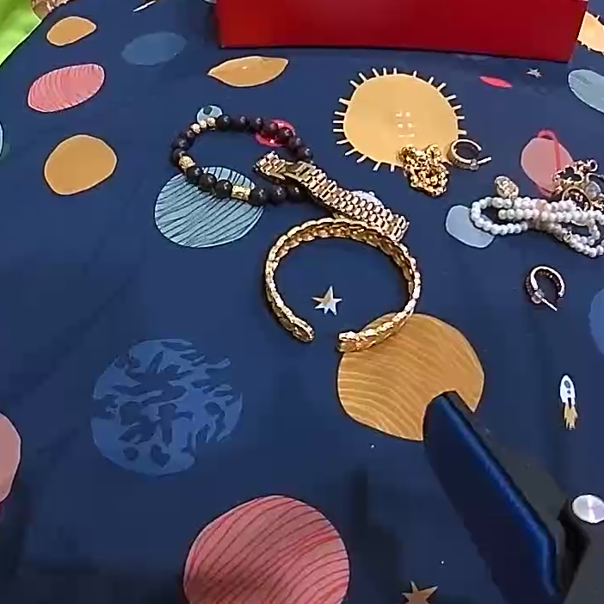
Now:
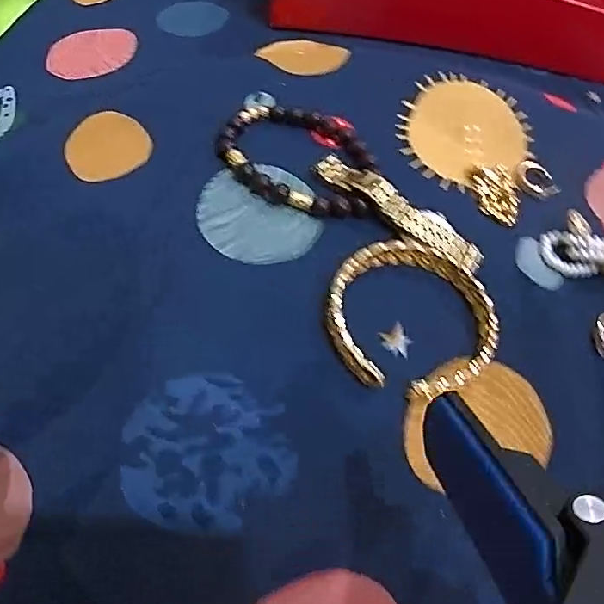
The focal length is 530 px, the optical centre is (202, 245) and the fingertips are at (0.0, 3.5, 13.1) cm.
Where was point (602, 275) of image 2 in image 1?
[534, 231]
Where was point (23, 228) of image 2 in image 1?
[11, 237]
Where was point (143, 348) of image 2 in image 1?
[110, 324]
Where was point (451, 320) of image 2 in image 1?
[380, 281]
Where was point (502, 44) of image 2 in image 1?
[440, 36]
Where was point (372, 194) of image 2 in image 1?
[305, 181]
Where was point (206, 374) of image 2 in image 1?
[162, 340]
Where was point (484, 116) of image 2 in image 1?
[416, 103]
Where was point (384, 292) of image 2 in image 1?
[316, 262]
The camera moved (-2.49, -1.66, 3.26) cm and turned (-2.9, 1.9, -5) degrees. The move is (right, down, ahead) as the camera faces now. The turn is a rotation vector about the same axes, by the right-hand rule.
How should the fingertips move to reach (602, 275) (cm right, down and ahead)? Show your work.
Same point in image 1: (534, 231)
Lens distortion: too large to triangulate
Depth ≈ 17.6 cm
Right of the camera ≈ 16.8 cm
Down from the camera ≈ 1.3 cm
From the fingertips = (right, down, depth) - fingertips = (16.8, 1.3, 17.6) - (0.0, 3.5, 13.1) = (16.8, -2.2, 4.5) cm
Is that point where the fingertips would close? no
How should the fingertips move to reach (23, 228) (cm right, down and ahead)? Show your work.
Same point in image 1: (11, 237)
Lens distortion: small
Without the rotation = (11, 237) rotated by (2.9, -1.9, 5) degrees = (-7, 192)
Parallax in y = 192 - 228 = -36 px
Pixels from centre = 192 - 245 = -53 px
Depth = (focal length * move down - pixels from centre * move ahead) / parallax = (530 * (-1.66) - (-53) * 3.26) / (-36) = (-879.8 - (-172.78)) / (-36) = -707.02 / (-36) = 19.6 cm
Right of the camera ≈ -6.9 cm
Down from the camera ≈ -0.7 cm
From the fingertips = (right, down, depth) - fingertips = (-6.9, -0.7, 19.6) - (0.0, 3.5, 13.1) = (-6.9, -4.2, 6.5) cm
Is that point where the fingertips would close? no
